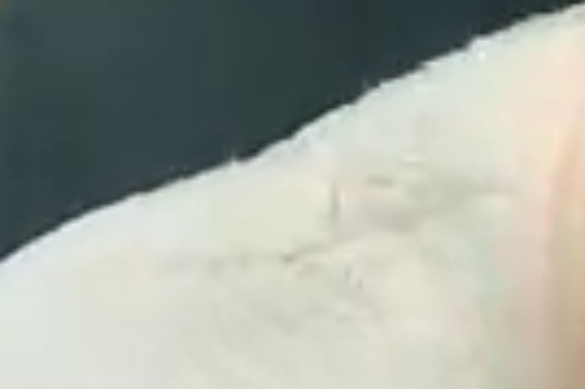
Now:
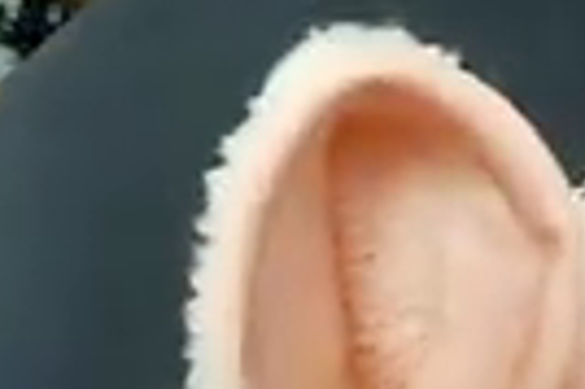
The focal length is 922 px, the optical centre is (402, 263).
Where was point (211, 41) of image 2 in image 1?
out of view
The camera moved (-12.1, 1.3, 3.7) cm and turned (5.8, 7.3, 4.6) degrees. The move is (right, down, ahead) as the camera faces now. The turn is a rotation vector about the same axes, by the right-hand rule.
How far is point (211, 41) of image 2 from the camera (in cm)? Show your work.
Match in image 1: out of view, so can't triangulate
Depth ~ 31.5 cm
